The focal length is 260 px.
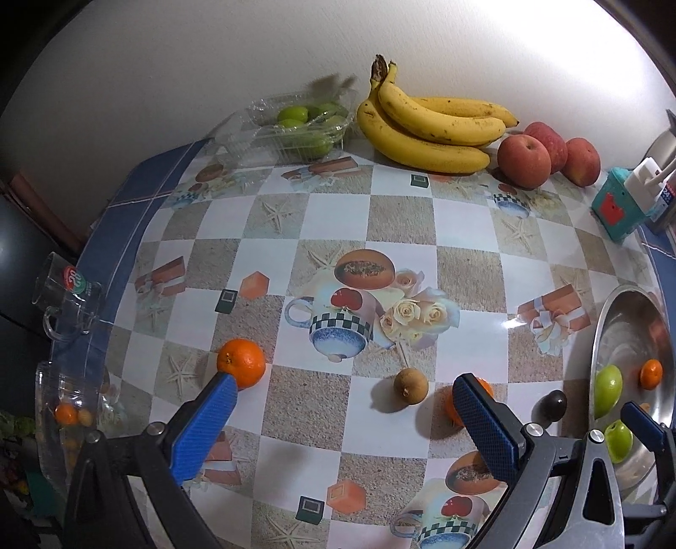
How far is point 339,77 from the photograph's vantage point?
11.31 inches

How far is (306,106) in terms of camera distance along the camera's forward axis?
1.025 feet

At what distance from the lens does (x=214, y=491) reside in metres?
0.161

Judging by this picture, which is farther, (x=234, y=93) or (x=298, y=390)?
(x=234, y=93)

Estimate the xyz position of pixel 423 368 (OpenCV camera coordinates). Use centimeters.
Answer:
(6.3, 5.6, 19.1)

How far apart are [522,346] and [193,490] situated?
326 millimetres

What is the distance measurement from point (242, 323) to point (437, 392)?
176 mm

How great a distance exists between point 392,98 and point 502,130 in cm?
13.9

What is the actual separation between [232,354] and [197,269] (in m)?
0.130

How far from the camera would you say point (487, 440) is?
7.2cm

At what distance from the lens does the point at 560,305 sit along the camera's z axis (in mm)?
190

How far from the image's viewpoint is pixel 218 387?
0.093m

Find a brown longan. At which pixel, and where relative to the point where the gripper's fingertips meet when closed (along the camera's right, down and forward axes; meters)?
[411, 387], offset (0.047, 0.026, 0.035)

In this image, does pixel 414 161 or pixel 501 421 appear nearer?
pixel 501 421

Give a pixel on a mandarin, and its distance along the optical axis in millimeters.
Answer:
(242, 363), 178 millimeters

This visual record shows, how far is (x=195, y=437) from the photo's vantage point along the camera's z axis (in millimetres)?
69

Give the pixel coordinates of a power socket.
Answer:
(621,203)

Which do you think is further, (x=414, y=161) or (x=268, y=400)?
(x=414, y=161)

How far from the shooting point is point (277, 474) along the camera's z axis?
0.549ft

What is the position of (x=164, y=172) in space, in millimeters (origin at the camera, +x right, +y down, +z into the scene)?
(-337, -237, 365)
